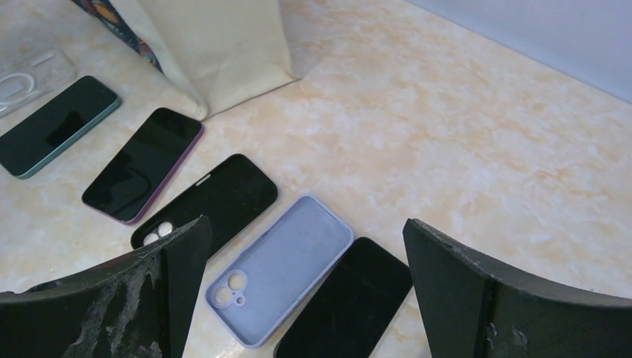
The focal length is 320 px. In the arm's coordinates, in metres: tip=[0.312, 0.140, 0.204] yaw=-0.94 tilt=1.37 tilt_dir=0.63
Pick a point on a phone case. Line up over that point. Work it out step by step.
Phone case: pixel (279, 266)
Going straight down, the gripper lands at: (307, 294)
Gap right in the picture ≈ -0.028 m
Gap up in the picture ≈ 0.028 m
Picture right, in the arm's axes = (cos(yaw), sin(yaw)) = (cos(-0.94), sin(-0.94)) = (0.590, -0.808)
Picture up, in the arm's axes = (-sin(yaw), cos(yaw)) = (0.808, 0.590)
Move = gap right × picture right + gap up × picture up = -0.028 × (0.590, -0.808) + 0.028 × (0.808, 0.590) = (0.006, 0.039) m
New position = tip + move = (0.312, 0.140) + (0.006, 0.039) = (0.318, 0.179) m
Length of the move = √(0.006² + 0.039²) = 0.039 m
Lined up before the move (within 0.02 m)? 0.039 ≥ 0.02, so no
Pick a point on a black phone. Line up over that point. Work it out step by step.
Black phone: pixel (121, 193)
Going straight down, the gripper lands at: (307, 294)
Gap right in the picture ≈ -0.207 m
Gap up in the picture ≈ 0.104 m
Picture right, in the arm's axes = (cos(yaw), sin(yaw)) = (cos(-0.94), sin(-0.94)) = (0.590, -0.808)
Picture up, in the arm's axes = (-sin(yaw), cos(yaw)) = (0.808, 0.590)
Move = gap right × picture right + gap up × picture up = -0.207 × (0.590, -0.808) + 0.104 × (0.808, 0.590) = (-0.038, 0.229) m
New position = tip + move = (0.312, 0.140) + (-0.038, 0.229) = (0.274, 0.369) m
Length of the move = √((-0.038)² + 0.229²) = 0.232 m
Lined up before the move (within 0.02 m)? 0.232 ≥ 0.02, so no
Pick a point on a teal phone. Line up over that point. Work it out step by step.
Teal phone: pixel (36, 141)
Going straight down, the gripper lands at: (307, 294)
Gap right in the picture ≈ -0.330 m
Gap up in the picture ≈ 0.173 m
Picture right, in the arm's axes = (cos(yaw), sin(yaw)) = (cos(-0.94), sin(-0.94)) = (0.590, -0.808)
Picture up, in the arm's axes = (-sin(yaw), cos(yaw)) = (0.808, 0.590)
Move = gap right × picture right + gap up × picture up = -0.330 × (0.590, -0.808) + 0.173 × (0.808, 0.590) = (-0.055, 0.369) m
New position = tip + move = (0.312, 0.140) + (-0.055, 0.369) = (0.257, 0.509) m
Length of the move = √((-0.055)² + 0.369²) = 0.373 m
Lined up before the move (within 0.02 m)? 0.373 ≥ 0.02, so no
